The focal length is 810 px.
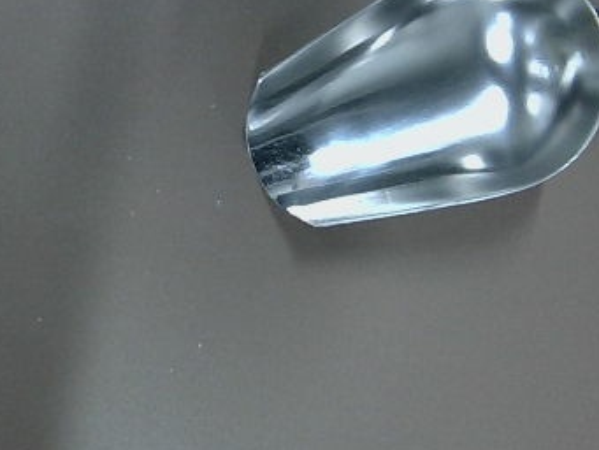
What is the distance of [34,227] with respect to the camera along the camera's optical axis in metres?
0.344

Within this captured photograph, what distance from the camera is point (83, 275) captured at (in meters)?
0.347

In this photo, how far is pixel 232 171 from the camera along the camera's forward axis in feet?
1.174

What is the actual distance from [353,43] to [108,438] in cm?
19.9

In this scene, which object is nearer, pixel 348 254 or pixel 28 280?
pixel 28 280

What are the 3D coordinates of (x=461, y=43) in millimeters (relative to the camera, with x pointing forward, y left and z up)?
(341, -66, 75)

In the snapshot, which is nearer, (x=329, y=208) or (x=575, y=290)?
(x=329, y=208)

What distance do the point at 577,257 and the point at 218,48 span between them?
18.7cm

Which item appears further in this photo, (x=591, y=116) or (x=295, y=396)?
(x=295, y=396)

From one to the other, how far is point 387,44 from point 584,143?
0.088 metres

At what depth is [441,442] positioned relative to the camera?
0.373 m

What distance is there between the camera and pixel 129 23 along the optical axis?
350 millimetres

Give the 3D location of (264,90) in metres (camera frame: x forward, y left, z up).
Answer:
(0.343, 0.015, 0.057)

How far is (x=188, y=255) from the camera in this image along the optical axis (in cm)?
35.5

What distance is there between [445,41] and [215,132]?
0.343 ft

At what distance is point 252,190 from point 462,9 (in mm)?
116

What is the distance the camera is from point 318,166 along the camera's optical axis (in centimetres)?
34.7

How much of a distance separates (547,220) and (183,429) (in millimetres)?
188

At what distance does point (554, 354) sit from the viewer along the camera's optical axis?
382 mm

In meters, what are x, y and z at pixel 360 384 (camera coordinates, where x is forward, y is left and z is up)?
(0.367, -0.027, -0.070)

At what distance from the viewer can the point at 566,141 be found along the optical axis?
34.1cm
